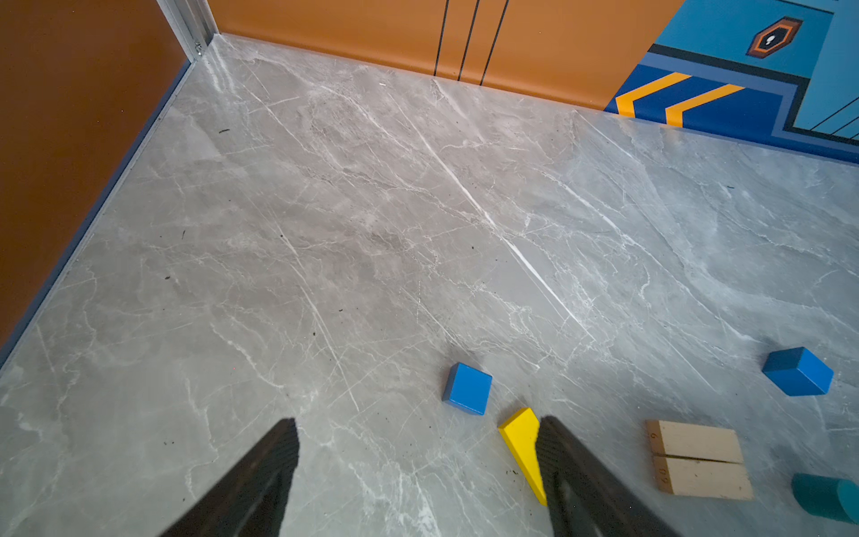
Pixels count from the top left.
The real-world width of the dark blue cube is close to 3 cm.
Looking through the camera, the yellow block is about 24 cm away.
